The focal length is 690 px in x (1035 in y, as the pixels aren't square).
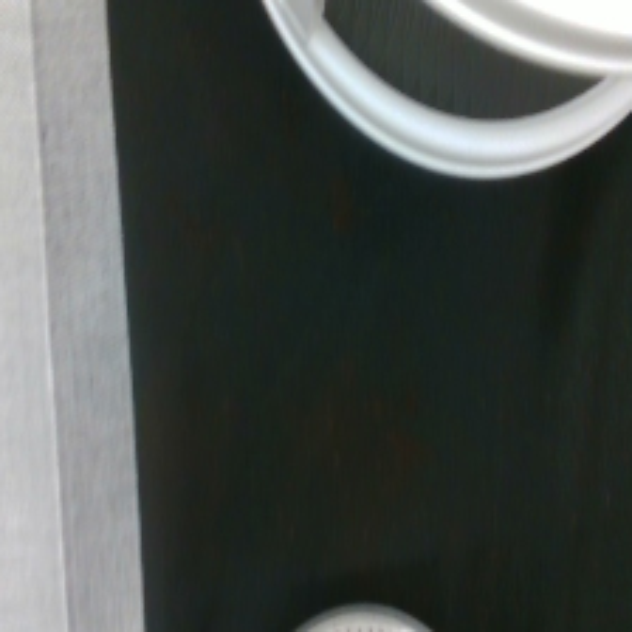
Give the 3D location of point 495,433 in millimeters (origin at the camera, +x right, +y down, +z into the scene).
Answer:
(98, 45, 404)

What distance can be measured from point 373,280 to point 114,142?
0.155 meters

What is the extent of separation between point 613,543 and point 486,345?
0.107m

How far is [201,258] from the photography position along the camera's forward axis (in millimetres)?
392

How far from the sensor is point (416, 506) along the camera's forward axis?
400 mm

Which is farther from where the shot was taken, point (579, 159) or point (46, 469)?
point (579, 159)

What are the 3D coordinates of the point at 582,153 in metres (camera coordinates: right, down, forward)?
(0.150, -0.064, 0.410)

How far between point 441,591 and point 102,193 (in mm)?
243

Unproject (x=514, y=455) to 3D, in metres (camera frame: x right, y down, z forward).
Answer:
(0.110, 0.054, 0.405)

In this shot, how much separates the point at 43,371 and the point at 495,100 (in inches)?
10.73

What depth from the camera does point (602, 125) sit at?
1.319 feet

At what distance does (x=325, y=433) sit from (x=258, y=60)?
5.79 inches

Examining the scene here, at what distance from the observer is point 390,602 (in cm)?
39.7

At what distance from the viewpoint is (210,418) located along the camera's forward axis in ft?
1.281

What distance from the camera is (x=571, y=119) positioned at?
0.396 m

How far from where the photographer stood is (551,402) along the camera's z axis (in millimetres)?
408

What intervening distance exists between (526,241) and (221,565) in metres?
0.215

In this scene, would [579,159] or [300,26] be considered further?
[579,159]

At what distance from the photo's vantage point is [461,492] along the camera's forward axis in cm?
40.2

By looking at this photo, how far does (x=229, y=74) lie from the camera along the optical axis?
1.294ft
